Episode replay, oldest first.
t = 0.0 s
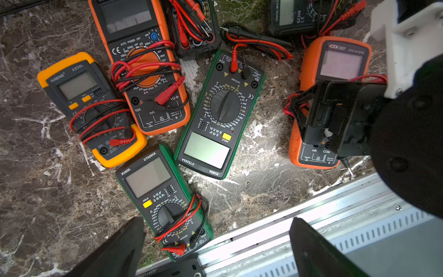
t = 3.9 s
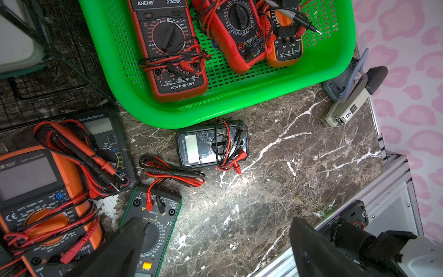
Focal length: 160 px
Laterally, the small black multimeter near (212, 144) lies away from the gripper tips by 0.7 cm left.
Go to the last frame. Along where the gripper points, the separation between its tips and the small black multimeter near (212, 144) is 15.7 cm.
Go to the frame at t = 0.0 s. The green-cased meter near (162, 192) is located 16.5 cm from the end effector's fingertips.
